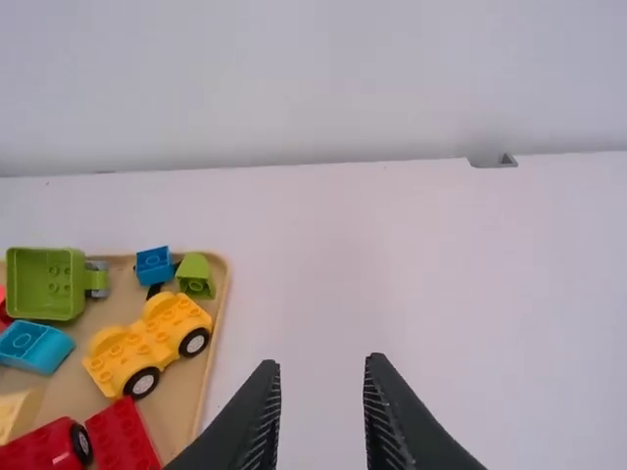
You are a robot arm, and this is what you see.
[request] So how far away from us is the point at (341,389) in this picture (centimetres)? Round it.
[reply] ~30 centimetres
[request] Give me the direct distance from the point at (225,308) to the point at (250,193). I need it in centimetres. Round it.
[reply] ~19 centimetres
[request] The point at (225,308) and the point at (222,397): which one is nearer to the camera?
[reply] The point at (222,397)
